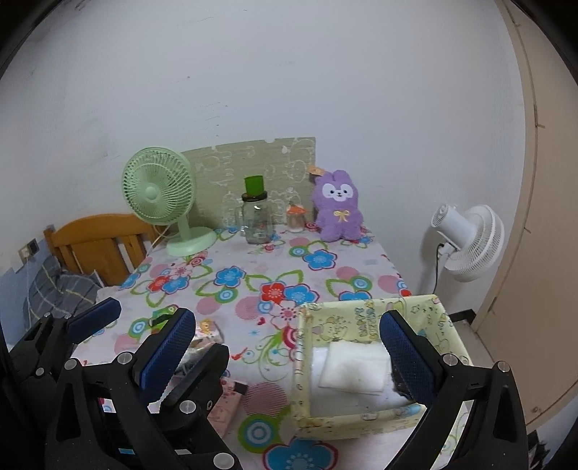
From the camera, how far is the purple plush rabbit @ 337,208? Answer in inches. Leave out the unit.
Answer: 23.2
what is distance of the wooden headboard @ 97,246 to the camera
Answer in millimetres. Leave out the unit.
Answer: 747
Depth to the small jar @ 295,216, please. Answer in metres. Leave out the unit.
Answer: 0.645
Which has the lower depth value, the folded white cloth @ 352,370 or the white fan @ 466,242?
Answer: folded white cloth
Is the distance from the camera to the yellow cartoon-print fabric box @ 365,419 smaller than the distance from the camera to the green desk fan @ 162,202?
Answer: Yes
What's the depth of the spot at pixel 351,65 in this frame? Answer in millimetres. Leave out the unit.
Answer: 488
